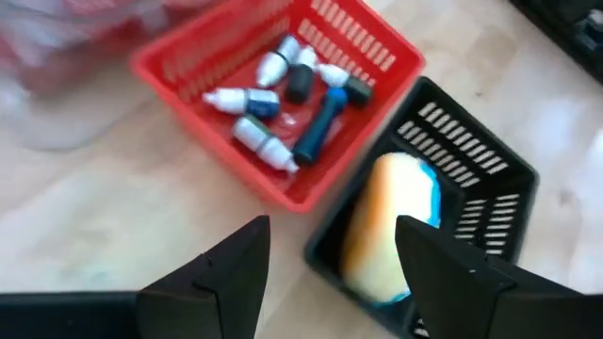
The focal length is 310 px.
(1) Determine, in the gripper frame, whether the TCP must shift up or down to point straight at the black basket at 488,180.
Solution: down
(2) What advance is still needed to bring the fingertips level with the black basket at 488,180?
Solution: 12.0 cm
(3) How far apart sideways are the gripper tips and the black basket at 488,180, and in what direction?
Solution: right: 13.1 cm
